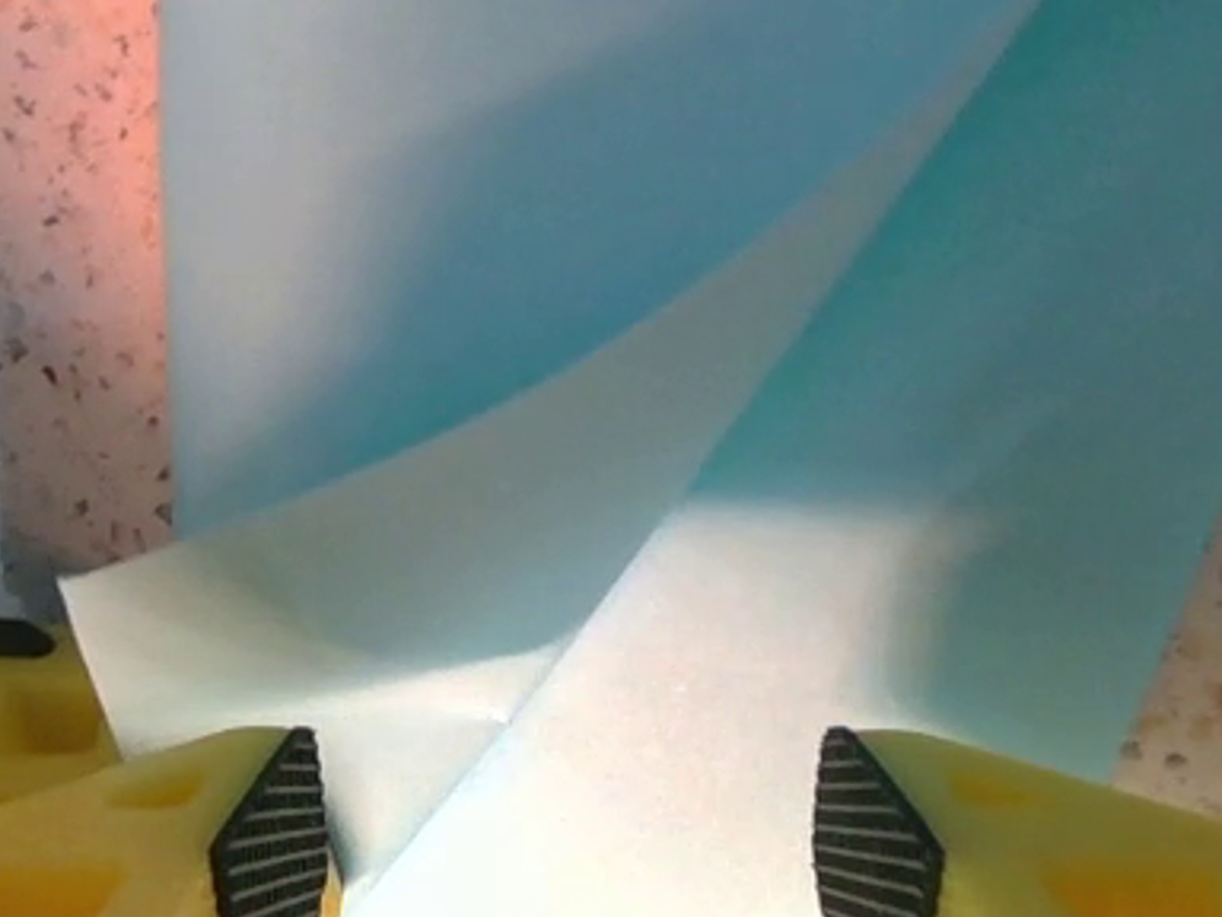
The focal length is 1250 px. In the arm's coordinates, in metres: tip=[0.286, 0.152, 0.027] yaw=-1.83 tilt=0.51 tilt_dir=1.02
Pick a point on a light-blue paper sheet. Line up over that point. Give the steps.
Light-blue paper sheet: at (784, 58)
Going straight down, the gripper lands at: (672, 659)
Offset right in the image ≈ 0.008 m
Offset up in the image ≈ 0.052 m
Image right, in the arm's axes = (cos(yaw), sin(yaw)) = (cos(-1.83), sin(-1.83)) = (-0.256, -0.967)
Image up, in the arm's axes = (-sin(yaw), cos(yaw)) = (0.967, -0.256)
Move = offset right * image right + offset up * image up = 0.008 * (-0.256, -0.967) + 0.052 * (0.967, -0.256) = (0.048, -0.021) m
Goal = tip + move = (0.286, 0.152) + (0.048, -0.021) = (0.334, 0.131) m
Distance to move = sqrt(0.048^2 + (-0.021)^2) = 0.052 m
Already lined up (within 0.02 m)? 0.052 >= 0.02, so no
